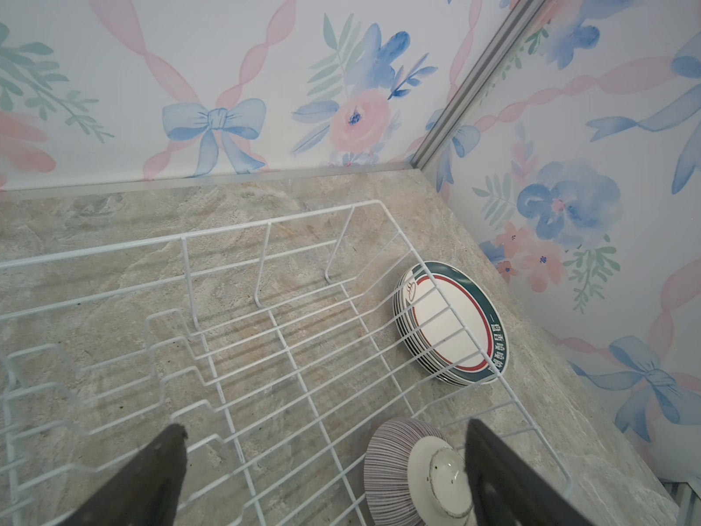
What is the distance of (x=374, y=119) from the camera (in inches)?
23.03

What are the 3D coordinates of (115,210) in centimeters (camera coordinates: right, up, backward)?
(-29.5, 6.2, -33.9)

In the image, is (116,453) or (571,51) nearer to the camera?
(116,453)

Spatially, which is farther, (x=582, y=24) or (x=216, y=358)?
(x=582, y=24)

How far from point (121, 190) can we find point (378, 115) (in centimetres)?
45.3

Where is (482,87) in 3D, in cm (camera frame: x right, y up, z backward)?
(26.3, 33.3, -64.1)

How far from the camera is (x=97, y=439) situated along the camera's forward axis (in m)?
0.227

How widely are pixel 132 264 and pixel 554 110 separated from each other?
0.708 metres

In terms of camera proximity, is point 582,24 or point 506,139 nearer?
point 582,24

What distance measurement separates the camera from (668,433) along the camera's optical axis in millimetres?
544

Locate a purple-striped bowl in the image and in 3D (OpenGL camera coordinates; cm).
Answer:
(398, 474), at (4.1, -17.9, -26.9)

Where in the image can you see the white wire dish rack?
[270,224]

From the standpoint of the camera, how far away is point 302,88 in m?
0.444

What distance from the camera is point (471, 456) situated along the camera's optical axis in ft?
0.300

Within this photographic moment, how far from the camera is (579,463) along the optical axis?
0.461 m

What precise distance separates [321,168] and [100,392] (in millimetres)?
473

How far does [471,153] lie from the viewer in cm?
69.3

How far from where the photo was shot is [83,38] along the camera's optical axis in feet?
0.861

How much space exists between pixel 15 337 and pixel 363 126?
0.568 metres
